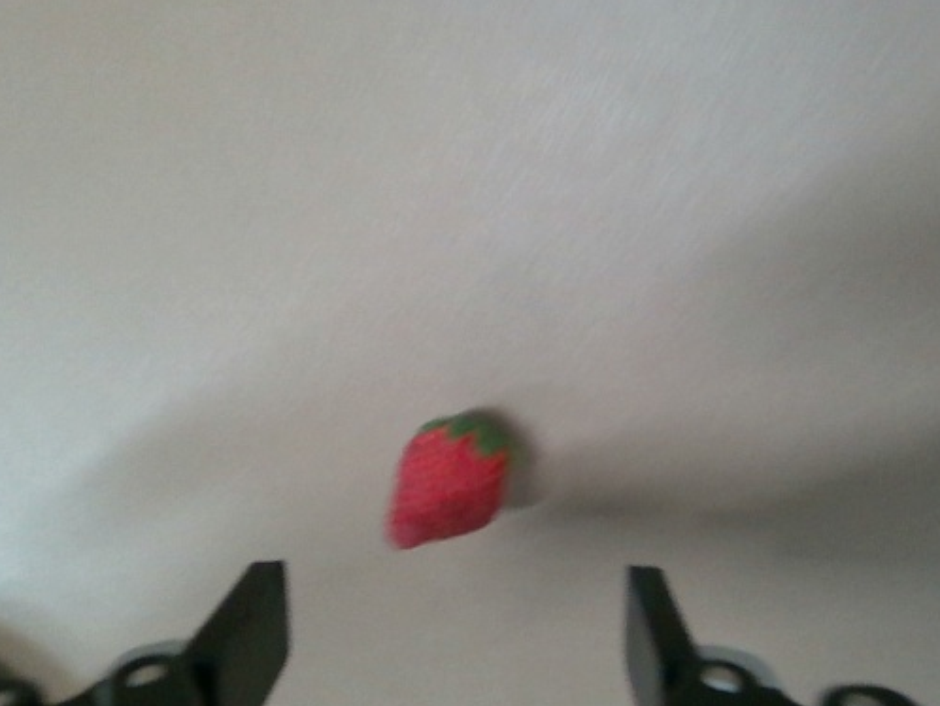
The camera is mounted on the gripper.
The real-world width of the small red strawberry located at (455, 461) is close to 3cm.
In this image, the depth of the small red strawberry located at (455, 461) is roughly 20cm.
